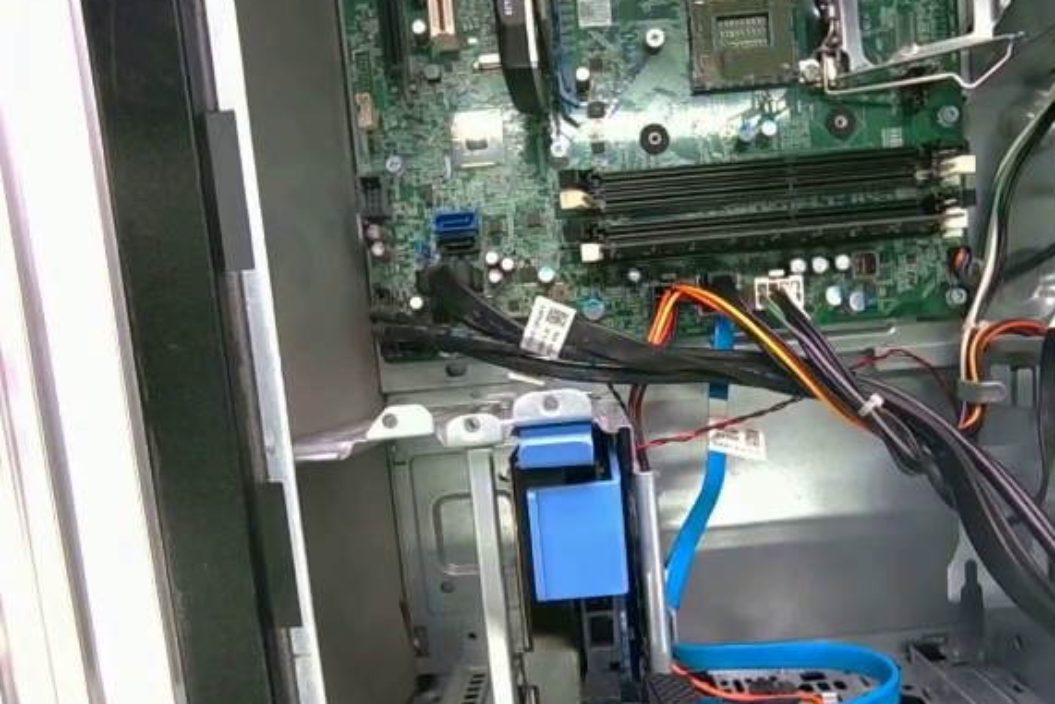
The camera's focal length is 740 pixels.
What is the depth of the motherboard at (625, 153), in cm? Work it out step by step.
Real size ≈ 24.0 cm
Opposite edges: (355, 153), (965, 153)
Size in the image = 965 − 355 = 610 px
Distance = focal length × real size / size in the image = 740 × 24.0 / 610 = 29.1 cm
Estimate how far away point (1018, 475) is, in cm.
25.5
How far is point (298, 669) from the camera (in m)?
0.16
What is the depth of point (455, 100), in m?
0.29
